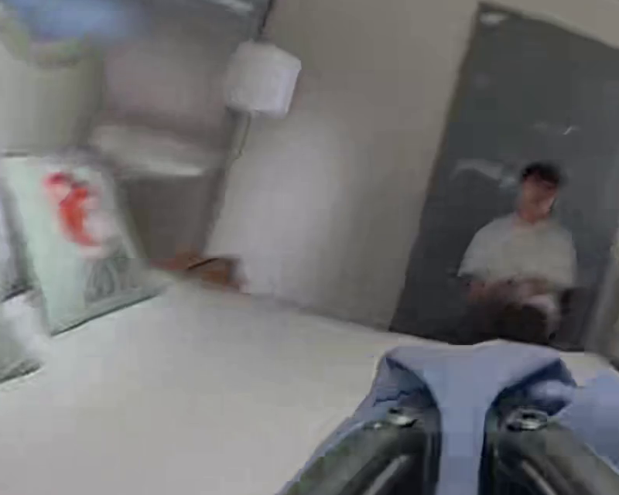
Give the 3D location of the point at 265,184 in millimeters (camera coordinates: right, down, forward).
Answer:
(-307, -410, 2964)

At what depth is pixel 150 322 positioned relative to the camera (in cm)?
111.9

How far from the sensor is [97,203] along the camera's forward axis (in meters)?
1.140

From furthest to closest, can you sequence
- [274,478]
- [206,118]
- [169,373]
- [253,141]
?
1. [253,141]
2. [206,118]
3. [169,373]
4. [274,478]

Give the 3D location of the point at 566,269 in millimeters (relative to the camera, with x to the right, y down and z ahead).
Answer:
(1113, 115, 1694)

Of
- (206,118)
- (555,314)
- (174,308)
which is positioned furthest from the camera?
(206,118)

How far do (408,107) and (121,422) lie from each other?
2.547 meters

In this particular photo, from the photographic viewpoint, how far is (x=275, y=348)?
114.5 cm

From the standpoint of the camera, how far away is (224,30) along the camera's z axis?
93.70 inches

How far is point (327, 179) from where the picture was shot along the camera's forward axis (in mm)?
2885

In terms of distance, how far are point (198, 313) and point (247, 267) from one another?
70.91 inches

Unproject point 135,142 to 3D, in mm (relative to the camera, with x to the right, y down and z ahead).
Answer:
(-828, -445, 1947)

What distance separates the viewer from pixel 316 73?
2.823 metres

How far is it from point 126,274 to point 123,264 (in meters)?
0.028

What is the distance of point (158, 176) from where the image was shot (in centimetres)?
224.3

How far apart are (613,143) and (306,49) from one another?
7.429 feet

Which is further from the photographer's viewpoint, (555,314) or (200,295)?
(555,314)

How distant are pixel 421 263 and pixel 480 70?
1367mm

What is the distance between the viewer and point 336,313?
2986mm

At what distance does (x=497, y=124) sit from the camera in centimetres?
262.5

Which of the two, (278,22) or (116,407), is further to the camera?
(278,22)

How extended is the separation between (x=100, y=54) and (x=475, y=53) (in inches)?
89.52

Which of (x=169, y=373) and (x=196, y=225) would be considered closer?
(x=169, y=373)
